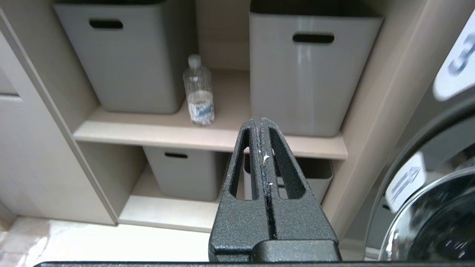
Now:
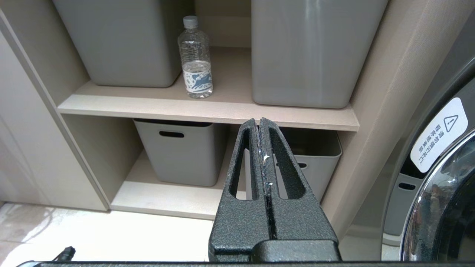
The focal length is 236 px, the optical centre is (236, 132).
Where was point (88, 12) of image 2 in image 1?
[101, 51]
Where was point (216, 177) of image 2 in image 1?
[217, 193]
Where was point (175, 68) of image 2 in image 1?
[179, 96]
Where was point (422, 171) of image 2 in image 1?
[394, 210]
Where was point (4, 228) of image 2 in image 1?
[19, 241]
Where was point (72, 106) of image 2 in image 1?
[86, 134]
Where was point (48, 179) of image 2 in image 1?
[61, 196]
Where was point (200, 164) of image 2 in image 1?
[202, 181]
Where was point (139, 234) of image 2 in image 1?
[145, 247]
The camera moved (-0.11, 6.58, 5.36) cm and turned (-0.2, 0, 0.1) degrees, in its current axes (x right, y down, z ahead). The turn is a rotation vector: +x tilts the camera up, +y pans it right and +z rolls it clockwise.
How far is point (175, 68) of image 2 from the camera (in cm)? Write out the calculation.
Match in image 1: (179, 96)
Lens distortion: small
Without the rotation = (179, 96) rotated by (0.2, 0, -0.1) degrees = (179, 95)
Disparity in y = 95 - 68 = 27 px
Pixels from centre = 95 - 132 = -37 px
Depth = (focal length × move down - pixels from centre × move ahead) / disparity = (236 × 6.58 - (-37) × 5.36) / 27 = (1552.88 - (-198.32)) / 27 = 1751.2 / 27 = 64.9 cm
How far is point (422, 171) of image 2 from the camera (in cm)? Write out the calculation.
Match in image 1: (394, 210)
Lens distortion: too large to triangulate
Depth by eye ≈ 30.2 cm
